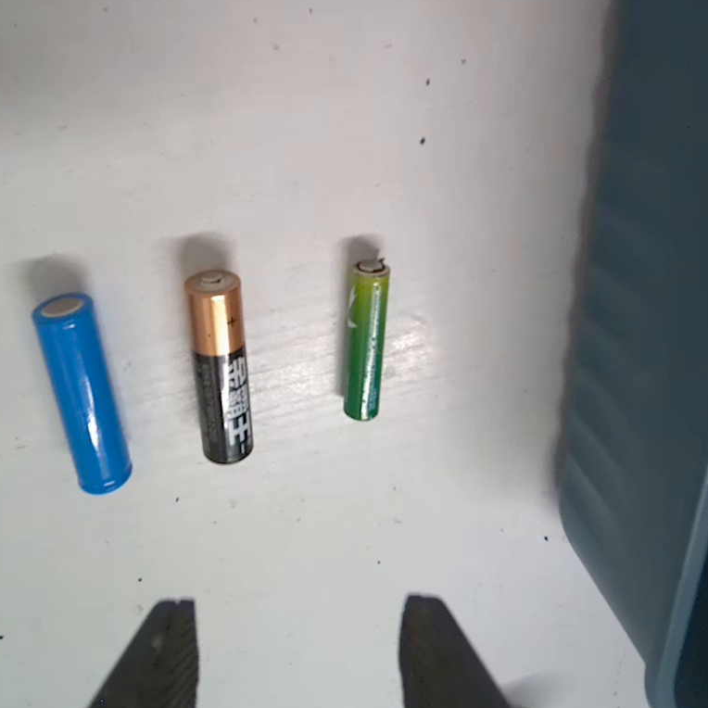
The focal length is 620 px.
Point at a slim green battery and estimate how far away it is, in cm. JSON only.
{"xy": [363, 345], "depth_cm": 16.5}
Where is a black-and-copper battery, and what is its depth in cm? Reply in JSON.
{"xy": [222, 368], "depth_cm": 15.3}
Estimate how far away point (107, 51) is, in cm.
13.2
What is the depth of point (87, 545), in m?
0.18
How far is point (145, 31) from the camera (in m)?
0.13
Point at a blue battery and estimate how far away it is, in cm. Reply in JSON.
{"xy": [81, 391], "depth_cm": 14.7}
